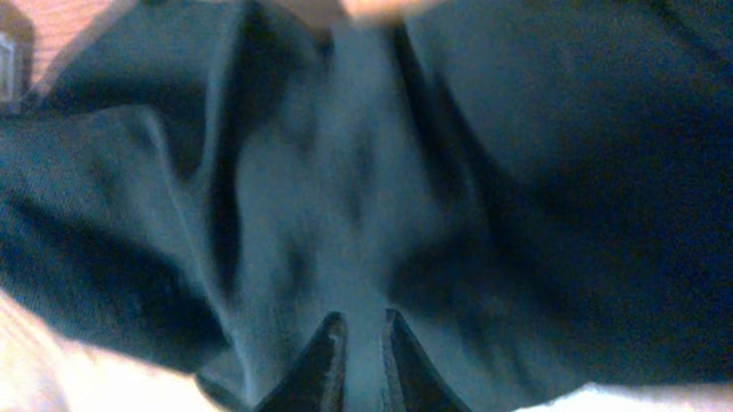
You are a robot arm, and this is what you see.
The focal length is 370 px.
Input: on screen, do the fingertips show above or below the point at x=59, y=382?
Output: Above
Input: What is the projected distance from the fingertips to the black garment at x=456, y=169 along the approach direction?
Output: 35 millimeters
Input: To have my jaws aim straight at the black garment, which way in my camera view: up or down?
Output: Up
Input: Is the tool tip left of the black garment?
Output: Yes
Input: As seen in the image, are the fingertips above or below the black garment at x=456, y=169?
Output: Below
